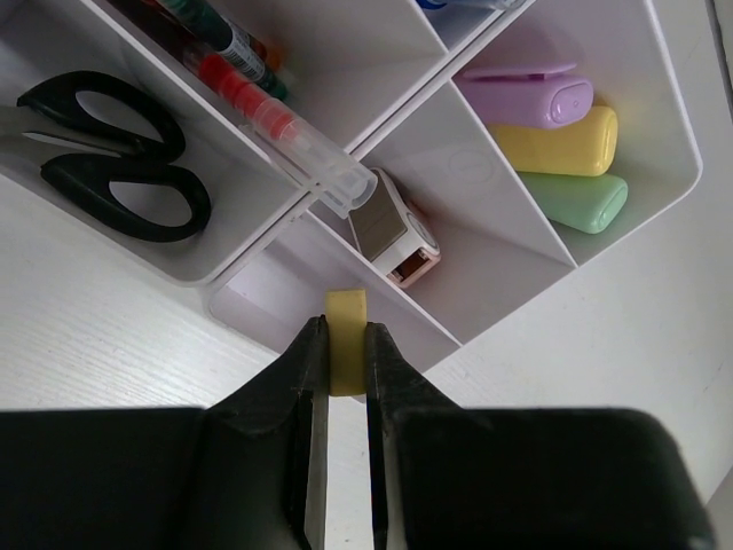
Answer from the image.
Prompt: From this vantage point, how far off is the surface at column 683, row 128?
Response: 14.6 centimeters.

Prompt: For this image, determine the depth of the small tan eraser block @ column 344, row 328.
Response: 14.2 centimeters.

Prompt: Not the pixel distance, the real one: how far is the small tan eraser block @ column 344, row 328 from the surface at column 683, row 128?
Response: 12.9 centimeters.

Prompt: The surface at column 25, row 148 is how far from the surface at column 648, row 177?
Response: 20.4 centimeters.

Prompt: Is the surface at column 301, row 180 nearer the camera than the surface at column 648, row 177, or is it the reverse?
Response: The surface at column 301, row 180.

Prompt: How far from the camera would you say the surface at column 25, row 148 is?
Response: 12.4 centimeters.

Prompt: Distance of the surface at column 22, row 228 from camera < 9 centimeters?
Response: No.

